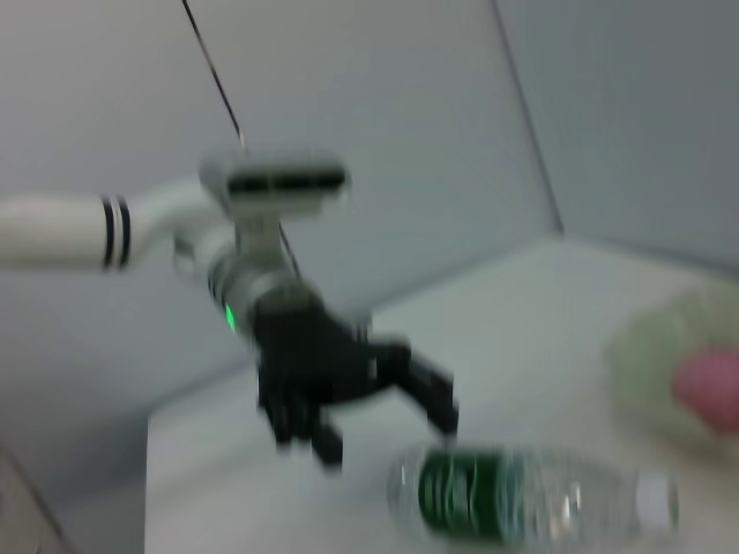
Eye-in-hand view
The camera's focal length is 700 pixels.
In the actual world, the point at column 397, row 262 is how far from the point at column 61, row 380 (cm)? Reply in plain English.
I'd say 43.7 cm.
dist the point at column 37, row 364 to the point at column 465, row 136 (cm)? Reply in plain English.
Best guess: 59.3 cm.
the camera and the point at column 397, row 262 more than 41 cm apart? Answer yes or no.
yes
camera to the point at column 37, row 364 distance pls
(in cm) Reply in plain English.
Looks like 81.9 cm.
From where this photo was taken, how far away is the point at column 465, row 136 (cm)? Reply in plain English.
The depth is 91.9 cm.
